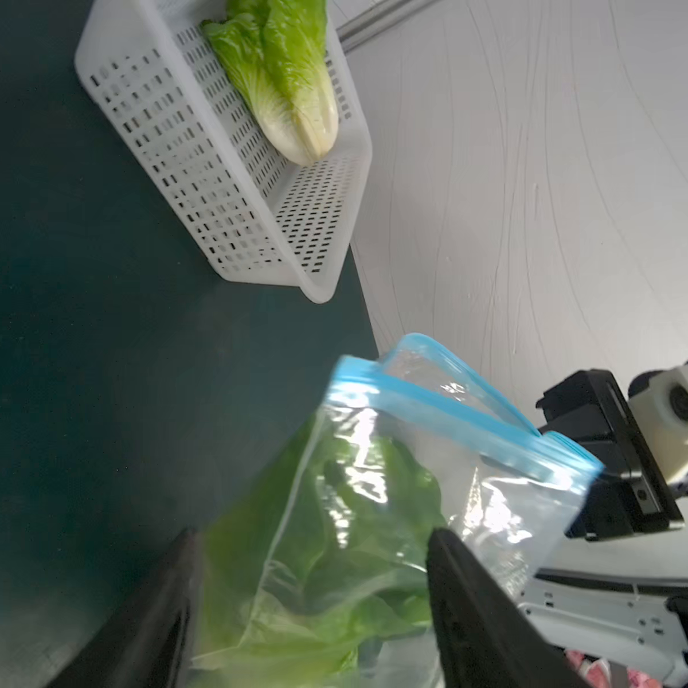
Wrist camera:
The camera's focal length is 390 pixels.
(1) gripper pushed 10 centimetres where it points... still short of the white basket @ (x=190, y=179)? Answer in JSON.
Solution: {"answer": true}
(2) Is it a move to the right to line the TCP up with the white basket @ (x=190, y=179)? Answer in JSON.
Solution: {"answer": false}
